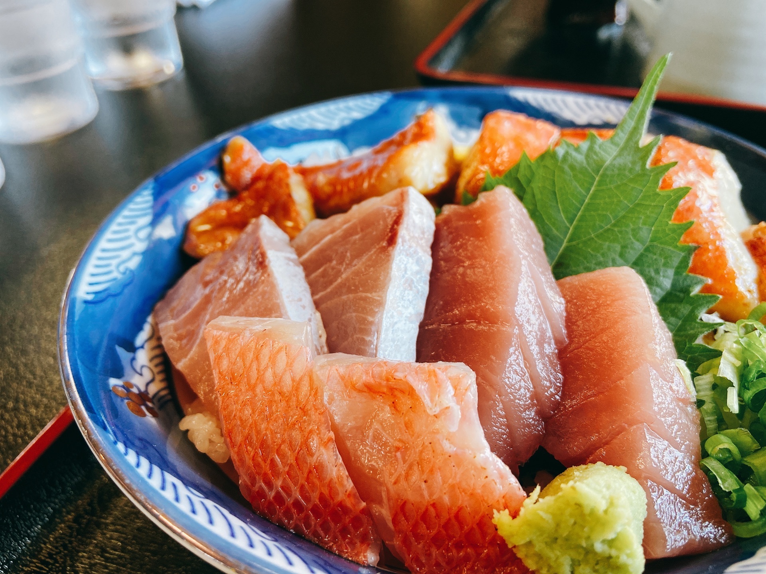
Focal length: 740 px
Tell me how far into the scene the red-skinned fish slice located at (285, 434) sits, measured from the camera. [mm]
124 mm
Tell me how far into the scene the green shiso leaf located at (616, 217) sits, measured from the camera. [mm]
169 mm
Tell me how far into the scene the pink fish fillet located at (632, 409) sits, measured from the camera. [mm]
126 mm
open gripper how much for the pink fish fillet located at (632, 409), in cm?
3 cm
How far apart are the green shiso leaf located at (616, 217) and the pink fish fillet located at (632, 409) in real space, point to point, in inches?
2 in
